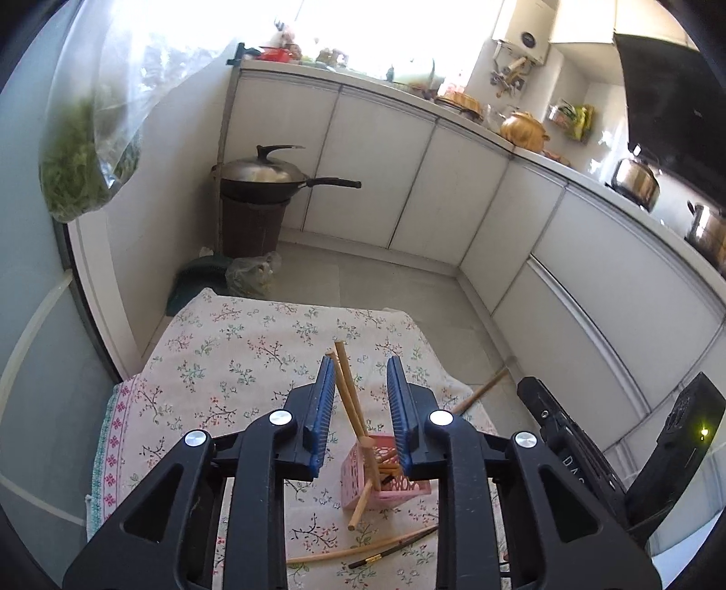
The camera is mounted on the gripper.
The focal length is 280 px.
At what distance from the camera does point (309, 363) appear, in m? I'd say 0.438 m.
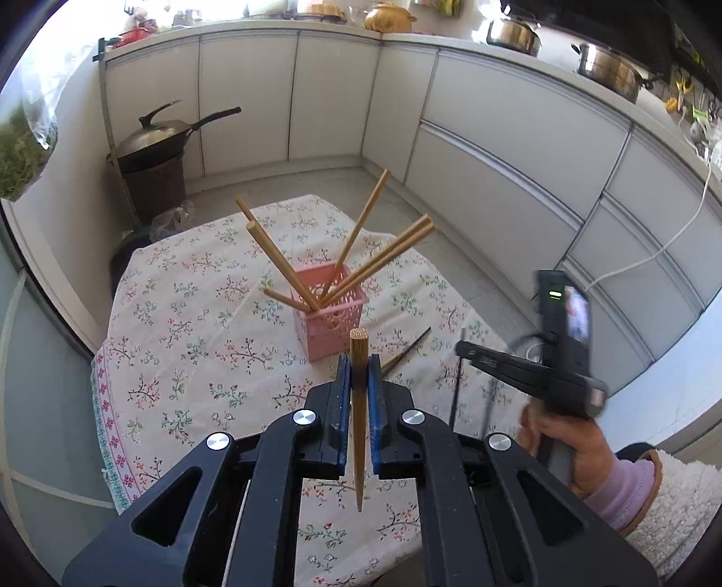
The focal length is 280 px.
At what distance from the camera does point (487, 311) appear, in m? I'd say 0.843 m.
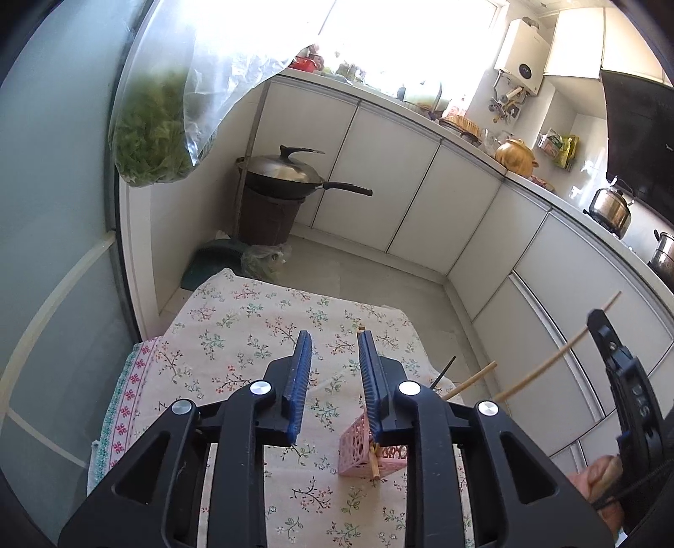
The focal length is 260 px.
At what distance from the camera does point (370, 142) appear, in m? I'd say 1.002 m.
